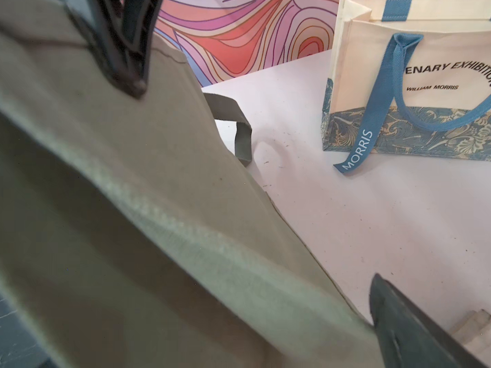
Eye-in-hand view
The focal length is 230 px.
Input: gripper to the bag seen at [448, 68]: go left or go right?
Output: right
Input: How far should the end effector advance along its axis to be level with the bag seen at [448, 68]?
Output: ~33.0 cm
